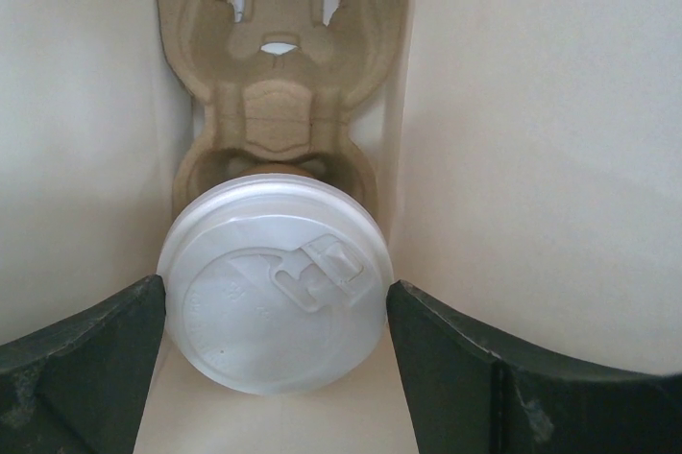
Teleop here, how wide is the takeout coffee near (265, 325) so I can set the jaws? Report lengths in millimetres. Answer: The takeout coffee near (265, 325): about 77mm.
